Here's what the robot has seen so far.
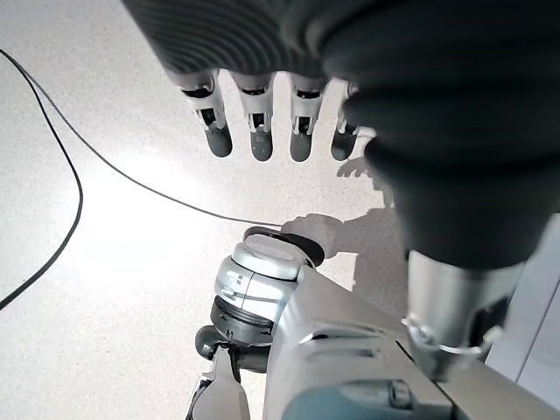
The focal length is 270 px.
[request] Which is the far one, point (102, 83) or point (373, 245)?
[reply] Looks like point (373, 245).
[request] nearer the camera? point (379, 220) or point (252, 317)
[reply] Point (252, 317) is closest.
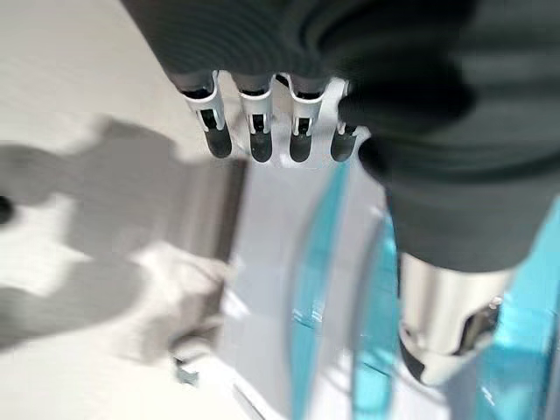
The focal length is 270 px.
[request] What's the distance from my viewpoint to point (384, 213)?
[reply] Approximately 31 cm.
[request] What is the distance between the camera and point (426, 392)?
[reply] Approximately 25 cm.
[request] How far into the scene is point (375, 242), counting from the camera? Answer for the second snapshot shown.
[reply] The camera is 32 cm from point (375, 242).
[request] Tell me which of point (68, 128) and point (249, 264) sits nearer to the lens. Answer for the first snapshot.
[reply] Point (249, 264), I think.
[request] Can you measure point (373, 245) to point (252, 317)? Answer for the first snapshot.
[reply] approx 47 cm
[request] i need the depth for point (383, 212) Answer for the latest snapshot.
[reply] Somewhere near 32 cm.
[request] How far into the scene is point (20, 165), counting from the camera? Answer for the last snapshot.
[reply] That's 49 cm.
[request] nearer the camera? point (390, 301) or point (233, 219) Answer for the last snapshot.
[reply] point (390, 301)
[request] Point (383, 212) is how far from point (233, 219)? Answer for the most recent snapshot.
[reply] Best guess: 49 cm.
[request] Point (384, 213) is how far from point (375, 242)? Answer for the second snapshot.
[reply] ~3 cm
